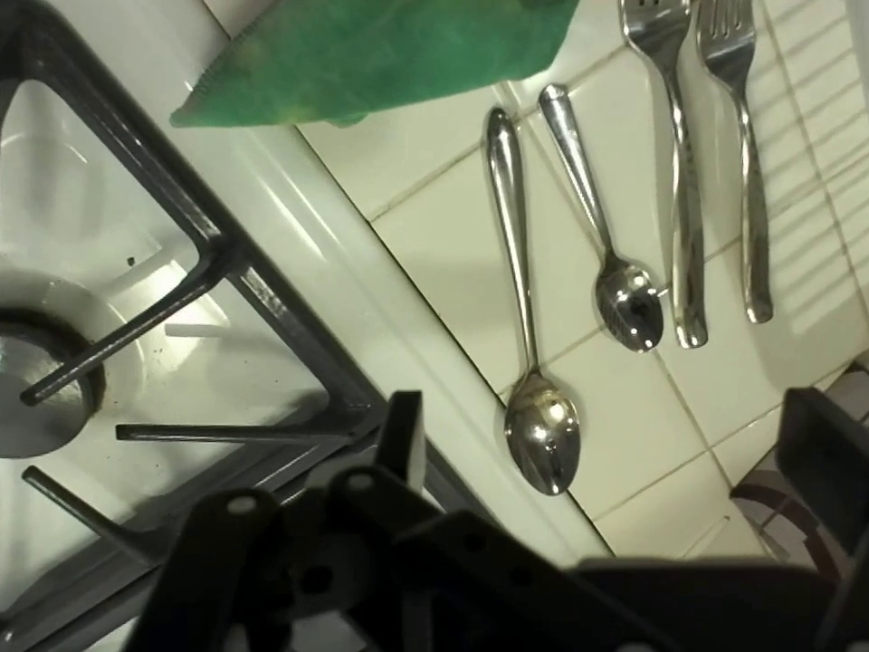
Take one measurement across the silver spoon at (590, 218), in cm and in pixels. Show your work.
Real span: about 12.3 cm
Endpoints: (542, 112), (649, 349)
Span in pixels = sqrt((649 - 542)^2 + (349 - 112)^2) = 260 px
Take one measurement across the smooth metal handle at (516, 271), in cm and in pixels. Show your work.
Real span: about 13.0 cm
Endpoints: (497, 108), (528, 371)
Span in pixels = sqrt((528 - 497)^2 + (371 - 108)^2) = 265 px
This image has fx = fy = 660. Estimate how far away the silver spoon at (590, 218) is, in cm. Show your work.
Distance = focal length * real span / span in pixels = 660 * 12.3 / 260 = 31.2 cm
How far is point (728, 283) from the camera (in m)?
0.343
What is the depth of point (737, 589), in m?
0.091
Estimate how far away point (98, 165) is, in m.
0.277
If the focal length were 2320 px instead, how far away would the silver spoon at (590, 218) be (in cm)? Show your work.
Distance = focal length * real span / span in pixels = 2320 * 12.3 / 260 = 109.8 cm
